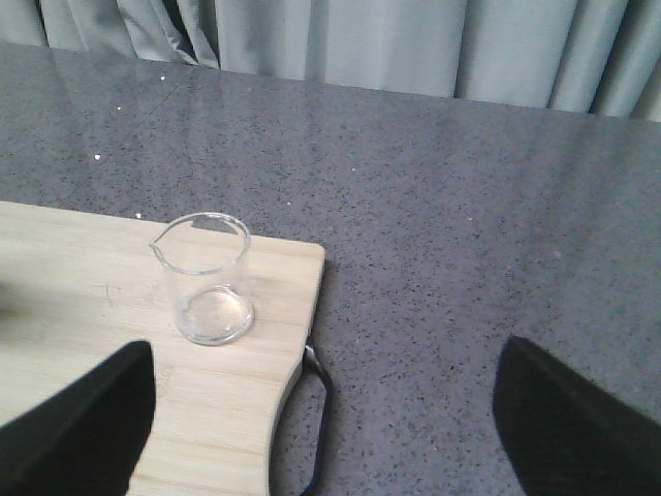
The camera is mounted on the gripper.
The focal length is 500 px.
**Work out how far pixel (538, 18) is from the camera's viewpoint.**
0.547 m

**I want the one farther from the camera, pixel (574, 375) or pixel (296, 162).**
pixel (296, 162)

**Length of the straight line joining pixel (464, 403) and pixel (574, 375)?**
0.202 m

